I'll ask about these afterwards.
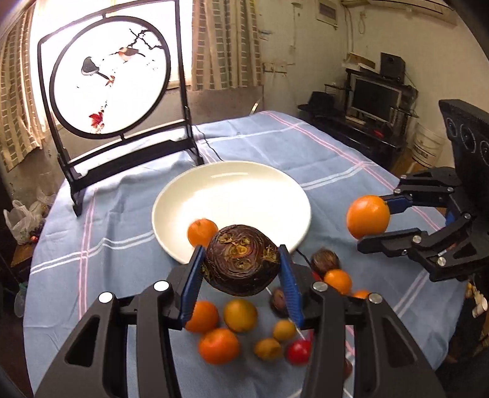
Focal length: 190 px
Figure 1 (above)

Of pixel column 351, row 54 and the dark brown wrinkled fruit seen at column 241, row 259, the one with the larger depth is pixel column 351, row 54.
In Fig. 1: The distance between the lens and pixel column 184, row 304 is 6.9 centimetres.
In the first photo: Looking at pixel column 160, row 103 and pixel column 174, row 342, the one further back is pixel column 160, row 103.
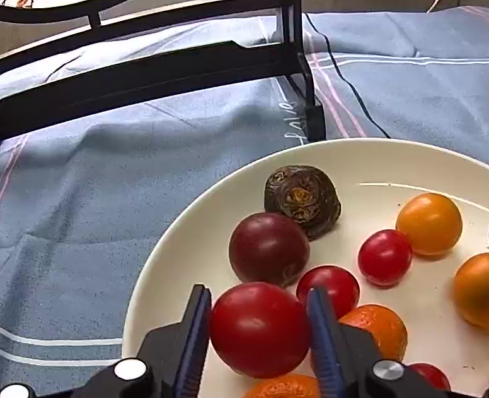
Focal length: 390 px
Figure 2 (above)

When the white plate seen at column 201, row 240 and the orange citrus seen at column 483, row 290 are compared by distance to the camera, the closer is the orange citrus.
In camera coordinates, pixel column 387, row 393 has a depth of 7.0 centimetres.
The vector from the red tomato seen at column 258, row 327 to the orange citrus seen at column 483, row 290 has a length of 12.7 centimetres.
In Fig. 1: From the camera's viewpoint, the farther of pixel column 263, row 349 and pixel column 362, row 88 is pixel column 362, row 88.
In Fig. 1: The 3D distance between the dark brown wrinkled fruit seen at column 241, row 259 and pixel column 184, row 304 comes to 3.9 centimetres.
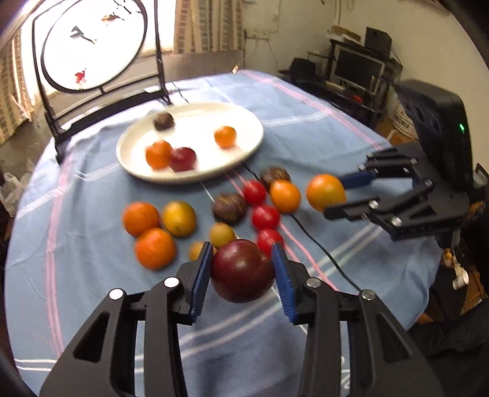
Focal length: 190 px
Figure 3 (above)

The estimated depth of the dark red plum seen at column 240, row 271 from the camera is 9.8 centimetres.
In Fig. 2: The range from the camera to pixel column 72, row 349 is 19.8 centimetres.
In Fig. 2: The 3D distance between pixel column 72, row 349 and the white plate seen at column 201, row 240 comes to 10.0 centimetres.
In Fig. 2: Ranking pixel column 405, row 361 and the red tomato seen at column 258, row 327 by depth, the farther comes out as pixel column 405, row 361.
